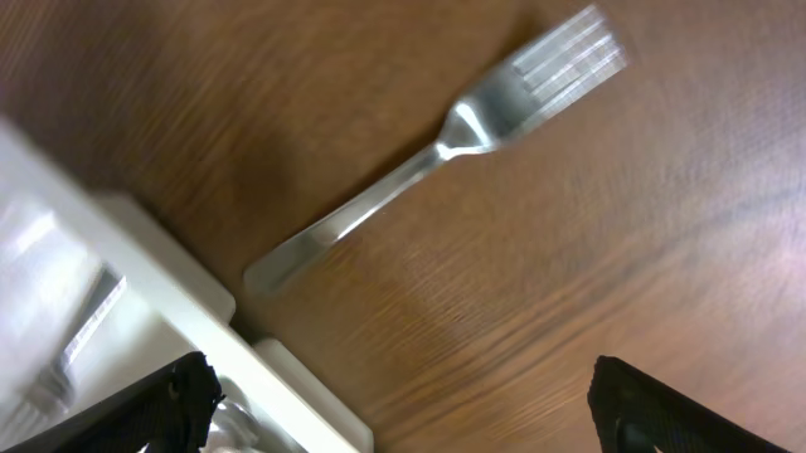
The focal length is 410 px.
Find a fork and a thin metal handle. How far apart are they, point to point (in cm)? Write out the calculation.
Fork: pixel (572, 58), depth: about 15.7 cm
Thin metal handle: pixel (295, 253), depth: about 20.1 cm
Difference in the image plane: about 14.2 cm
Depth difference = 20.1 - 15.7 = 4.4 cm
Distance = sqrt(difference in the image plane^2 + depth difference^2) = sqrt(14.2^2 + 4.4^2) = 14.9 cm
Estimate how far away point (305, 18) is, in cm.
16.7
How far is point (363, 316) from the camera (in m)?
0.206
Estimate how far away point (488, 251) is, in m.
0.186
